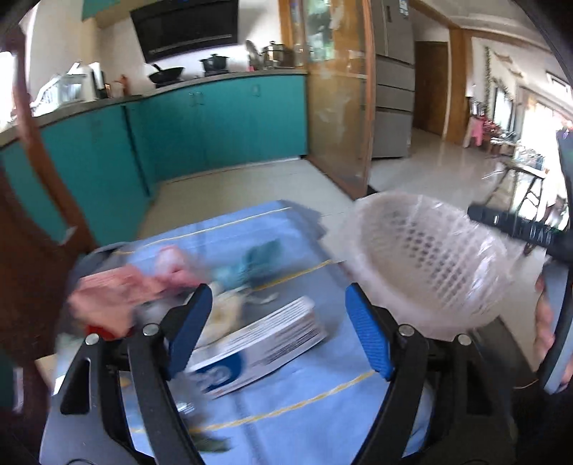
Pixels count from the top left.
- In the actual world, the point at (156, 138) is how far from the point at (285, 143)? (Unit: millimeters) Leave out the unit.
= 1046
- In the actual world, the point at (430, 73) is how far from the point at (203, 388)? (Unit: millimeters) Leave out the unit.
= 5073
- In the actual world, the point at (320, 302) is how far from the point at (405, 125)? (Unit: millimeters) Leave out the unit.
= 2161
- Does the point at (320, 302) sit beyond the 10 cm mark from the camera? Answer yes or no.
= yes
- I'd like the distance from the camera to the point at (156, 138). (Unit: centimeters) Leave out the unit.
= 139.7
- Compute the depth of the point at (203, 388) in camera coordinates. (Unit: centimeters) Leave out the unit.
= 15.8
